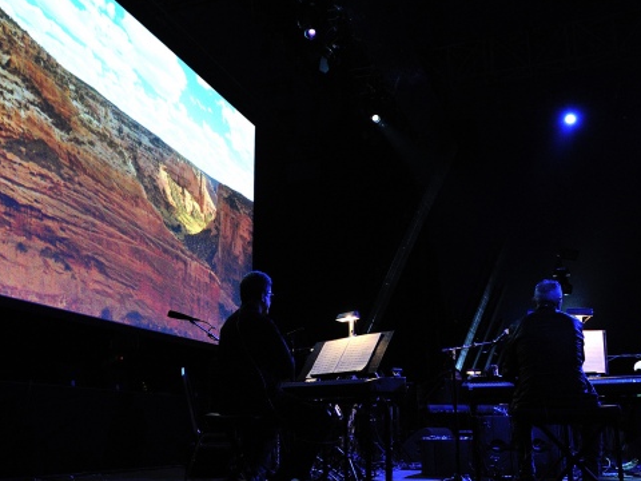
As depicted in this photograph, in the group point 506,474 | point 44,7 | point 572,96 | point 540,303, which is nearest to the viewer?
point 540,303

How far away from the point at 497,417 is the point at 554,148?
604 cm

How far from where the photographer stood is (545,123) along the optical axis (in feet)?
34.7

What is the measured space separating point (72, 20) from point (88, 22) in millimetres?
211

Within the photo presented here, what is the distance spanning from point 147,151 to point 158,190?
1.22 feet

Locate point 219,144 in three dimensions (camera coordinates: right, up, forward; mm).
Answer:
(-1142, 1074, 7339)

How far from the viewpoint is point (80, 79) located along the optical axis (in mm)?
5217

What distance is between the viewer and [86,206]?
5.13 m

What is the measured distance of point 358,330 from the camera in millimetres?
9461

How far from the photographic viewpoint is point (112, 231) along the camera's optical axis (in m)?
5.38

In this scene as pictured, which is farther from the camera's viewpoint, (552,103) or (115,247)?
(552,103)

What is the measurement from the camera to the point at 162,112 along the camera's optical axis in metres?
6.27

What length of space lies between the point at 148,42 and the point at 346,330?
477cm

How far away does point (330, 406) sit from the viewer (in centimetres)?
445

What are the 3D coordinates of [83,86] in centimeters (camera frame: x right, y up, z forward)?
(-193, 126, 524)

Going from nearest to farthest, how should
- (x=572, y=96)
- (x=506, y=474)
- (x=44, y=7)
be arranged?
1. (x=44, y=7)
2. (x=506, y=474)
3. (x=572, y=96)

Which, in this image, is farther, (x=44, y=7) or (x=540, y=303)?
(x=44, y=7)

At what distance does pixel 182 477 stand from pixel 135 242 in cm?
210

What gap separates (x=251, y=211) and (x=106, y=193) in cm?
280

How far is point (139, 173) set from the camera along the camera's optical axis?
19.1 feet

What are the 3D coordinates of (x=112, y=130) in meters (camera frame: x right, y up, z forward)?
(-1.79, 0.95, 5.54)

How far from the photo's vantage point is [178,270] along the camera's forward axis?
6.27 metres
